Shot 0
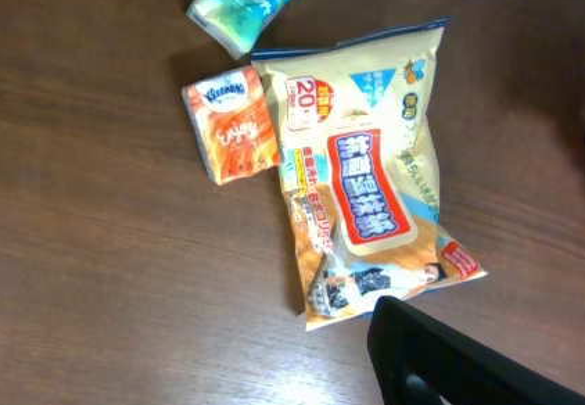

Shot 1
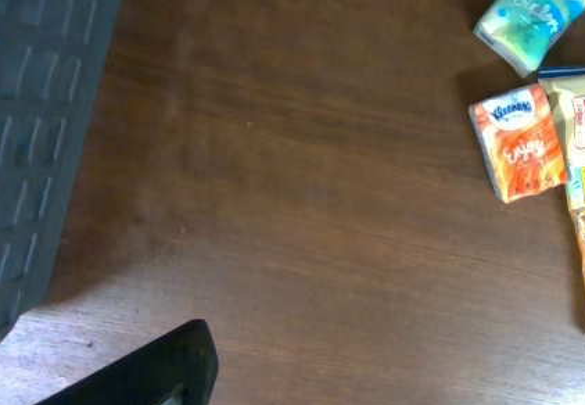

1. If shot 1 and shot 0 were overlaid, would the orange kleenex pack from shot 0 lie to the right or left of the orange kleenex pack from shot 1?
left
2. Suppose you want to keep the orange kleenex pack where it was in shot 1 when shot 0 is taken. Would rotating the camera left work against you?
no
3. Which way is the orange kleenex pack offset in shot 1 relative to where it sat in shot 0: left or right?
right
